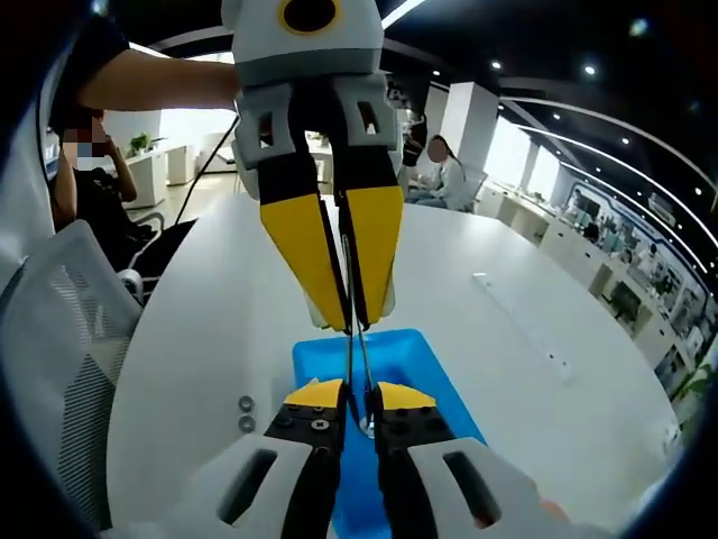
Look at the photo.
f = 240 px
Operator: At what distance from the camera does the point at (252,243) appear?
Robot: The depth is 40 centimetres.
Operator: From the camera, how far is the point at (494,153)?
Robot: 367 centimetres or so.
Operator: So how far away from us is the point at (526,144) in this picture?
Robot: Approximately 369 centimetres.
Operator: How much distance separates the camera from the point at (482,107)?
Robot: Maybe 291 centimetres.
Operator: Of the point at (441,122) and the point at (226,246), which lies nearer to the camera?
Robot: It looks like the point at (226,246) is nearer.
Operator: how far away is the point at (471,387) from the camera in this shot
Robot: Estimated at 23 centimetres.
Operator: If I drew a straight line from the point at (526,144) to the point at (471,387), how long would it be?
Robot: About 577 centimetres.
